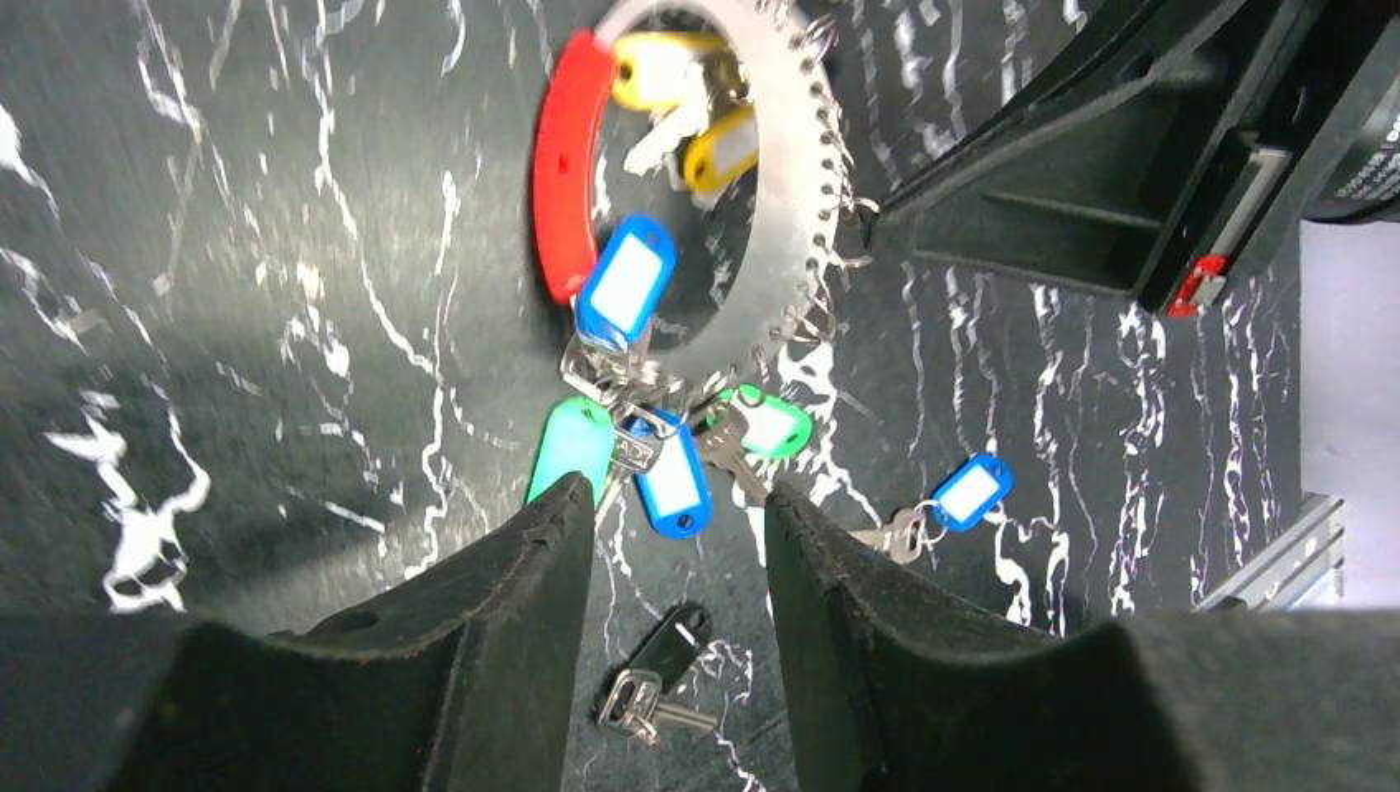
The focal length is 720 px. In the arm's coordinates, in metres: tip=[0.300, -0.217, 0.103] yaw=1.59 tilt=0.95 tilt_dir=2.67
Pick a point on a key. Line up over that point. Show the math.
Key: at (634, 713)
Spot straight below the gripper: (521, 440)
Gap right in the image ~ 0.036 m
Gap up in the image ~ -0.098 m
Image right, in the arm's axes = (cos(yaw), sin(yaw)) = (cos(1.59), sin(1.59)) = (-0.019, 1.000)
Image up, in the arm's axes = (-sin(yaw), cos(yaw)) = (-1.000, -0.019)
Move = gap right * image right + gap up * image up = 0.036 * (-0.019, 1.000) + (-0.098) * (-1.000, -0.019) = (0.097, 0.038) m
Target = tip + move = (0.300, -0.217) + (0.097, 0.038) = (0.397, -0.179) m
Distance to move = sqrt(0.097**2 + 0.038**2) = 0.104 m
Lined up before moving (within 0.02 m)? 0.104 >= 0.02, so no
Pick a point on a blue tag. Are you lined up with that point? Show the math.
Blue tag: at (629, 279)
Spot straight below the gripper: (521, 440)
Gap right in the image ~ 0.028 m
Gap up in the image ~ 0.049 m
Image right, in the arm's axes = (cos(yaw), sin(yaw)) = (cos(1.59), sin(1.59)) = (-0.019, 1.000)
Image up, in the arm's axes = (-sin(yaw), cos(yaw)) = (-1.000, -0.019)
Move = gap right * image right + gap up * image up = 0.028 * (-0.019, 1.000) + 0.049 * (-1.000, -0.019) = (-0.050, 0.027) m
Target = tip + move = (0.300, -0.217) + (-0.050, 0.027) = (0.250, -0.190) m
Distance to move = sqrt((-0.050)**2 + 0.027**2) = 0.057 m
Lined up (within 0.02 m)? 0.057 >= 0.02, so no
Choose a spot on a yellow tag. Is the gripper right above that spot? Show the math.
Yellow tag: at (722, 155)
Spot straight below the gripper: (521, 440)
Gap right in the image ~ 0.060 m
Gap up in the image ~ 0.091 m
Image right, in the arm's axes = (cos(yaw), sin(yaw)) = (cos(1.59), sin(1.59)) = (-0.019, 1.000)
Image up, in the arm's axes = (-sin(yaw), cos(yaw)) = (-1.000, -0.019)
Move = gap right * image right + gap up * image up = 0.060 * (-0.019, 1.000) + 0.091 * (-1.000, -0.019) = (-0.092, 0.058) m
Target = tip + move = (0.300, -0.217) + (-0.092, 0.058) = (0.208, -0.159) m
Distance to move = sqrt((-0.092)**2 + 0.058**2) = 0.109 m
Lined up (within 0.02 m)? 0.109 >= 0.02, so no
